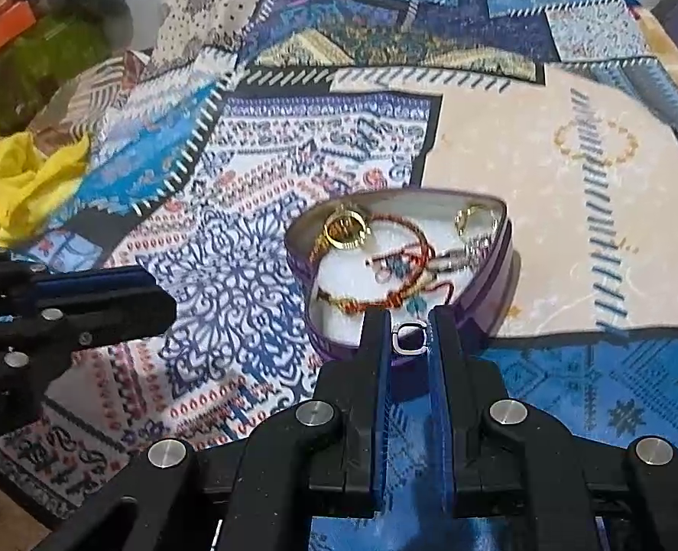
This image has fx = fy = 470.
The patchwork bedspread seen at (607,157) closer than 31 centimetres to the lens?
Yes.
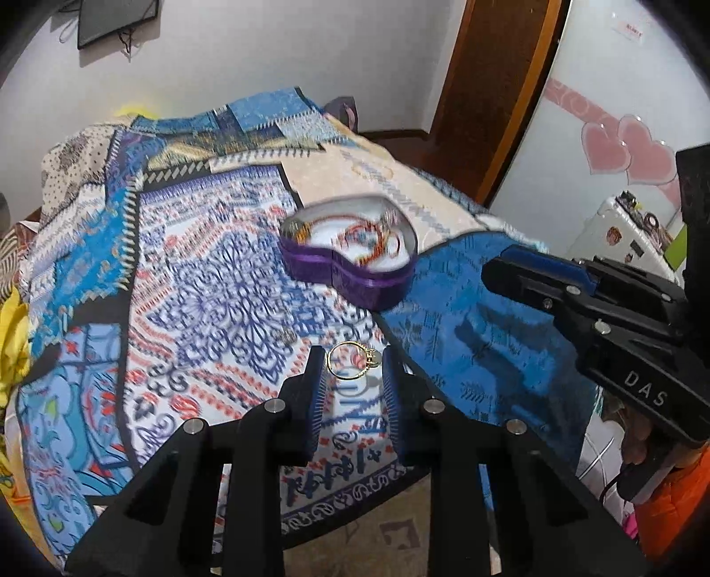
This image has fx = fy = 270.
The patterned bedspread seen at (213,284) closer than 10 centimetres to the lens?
No.
